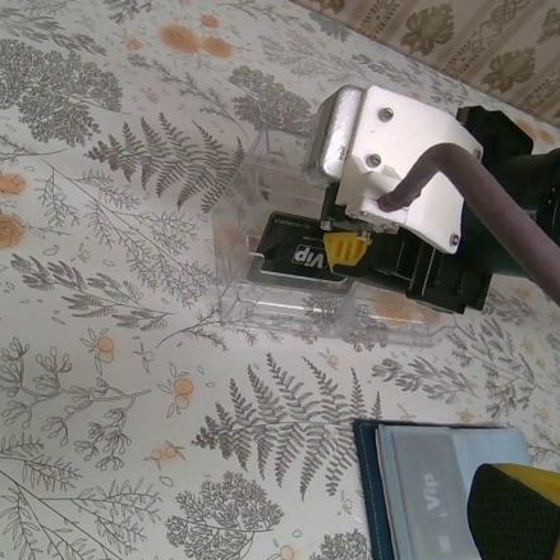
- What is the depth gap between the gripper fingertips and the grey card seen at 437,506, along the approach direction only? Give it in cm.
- About 18.3 cm
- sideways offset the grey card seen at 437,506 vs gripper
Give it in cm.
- 15.3 cm right
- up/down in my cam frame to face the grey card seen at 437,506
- Down
